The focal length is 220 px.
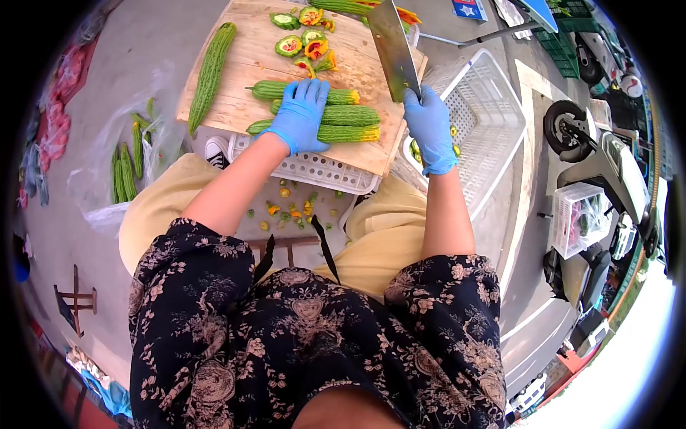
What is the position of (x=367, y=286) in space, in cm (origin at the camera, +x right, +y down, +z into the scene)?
(3.8, 11.2, 42.5)

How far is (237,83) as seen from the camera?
1.107ft

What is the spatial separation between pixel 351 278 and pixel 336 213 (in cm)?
44.1

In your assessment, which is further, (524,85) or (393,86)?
(524,85)

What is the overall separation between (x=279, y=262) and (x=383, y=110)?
653 millimetres

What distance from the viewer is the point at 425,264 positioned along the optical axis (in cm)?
31.9

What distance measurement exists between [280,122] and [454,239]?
334 mm

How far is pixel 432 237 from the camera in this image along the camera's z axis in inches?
12.67

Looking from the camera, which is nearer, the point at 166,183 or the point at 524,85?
the point at 166,183

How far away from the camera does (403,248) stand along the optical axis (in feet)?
1.356

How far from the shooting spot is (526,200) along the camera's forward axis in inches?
42.98

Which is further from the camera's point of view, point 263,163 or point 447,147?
point 263,163

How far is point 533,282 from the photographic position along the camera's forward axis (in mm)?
1449

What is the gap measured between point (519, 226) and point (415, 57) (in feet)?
4.331

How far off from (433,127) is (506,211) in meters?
1.180

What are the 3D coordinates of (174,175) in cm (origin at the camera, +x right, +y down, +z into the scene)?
(-46.4, -14.5, 43.8)

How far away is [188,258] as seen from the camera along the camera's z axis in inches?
8.30

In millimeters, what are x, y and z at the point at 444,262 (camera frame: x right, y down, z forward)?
(143, 48, 302)

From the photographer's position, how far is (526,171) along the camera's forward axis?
1.004 m

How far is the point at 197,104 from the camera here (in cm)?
29.7

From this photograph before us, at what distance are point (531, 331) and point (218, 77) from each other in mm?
3109

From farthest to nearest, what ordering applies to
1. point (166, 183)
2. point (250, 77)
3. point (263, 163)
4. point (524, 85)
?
point (524, 85)
point (166, 183)
point (250, 77)
point (263, 163)

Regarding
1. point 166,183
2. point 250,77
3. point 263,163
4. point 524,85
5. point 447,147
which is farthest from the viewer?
point 524,85
